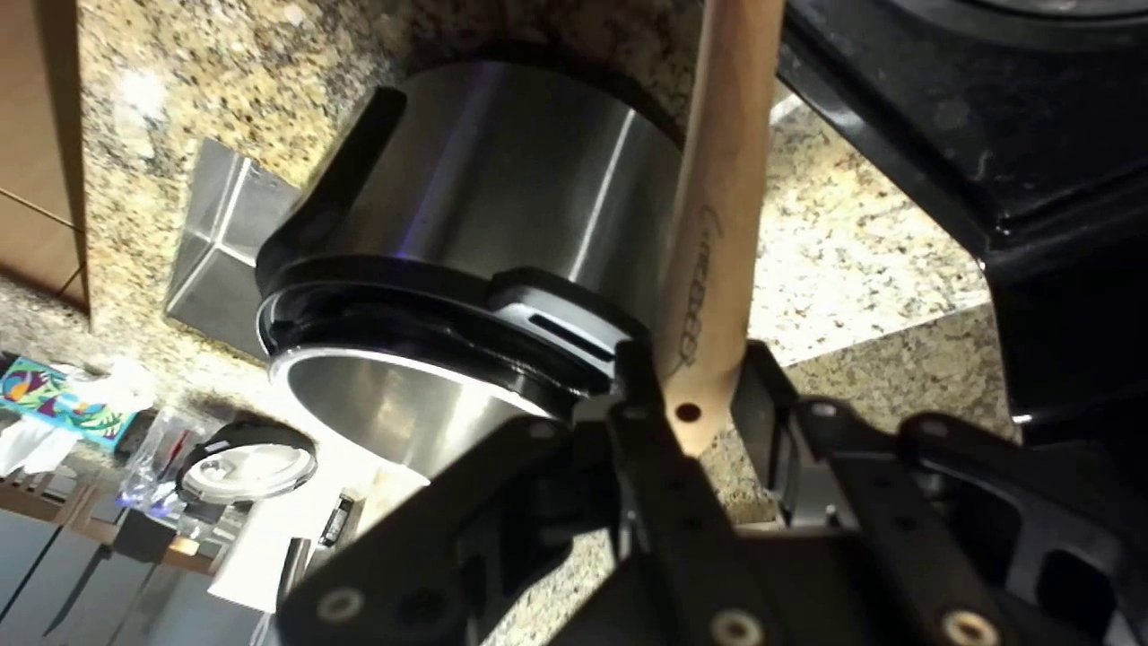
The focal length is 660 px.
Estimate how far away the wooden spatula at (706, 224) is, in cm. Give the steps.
Physical size: about 2.0 cm
Opposite edges: (671, 220), (757, 230)
Apparent size = sqrt((757 - 671)^2 + (230 - 220)^2) = 87 px
Depth = focal length * physical size / apparent size = 660 * 2.0 / 87 = 15.2 cm
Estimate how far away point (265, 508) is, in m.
1.34
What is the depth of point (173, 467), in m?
1.29
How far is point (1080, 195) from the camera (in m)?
0.31
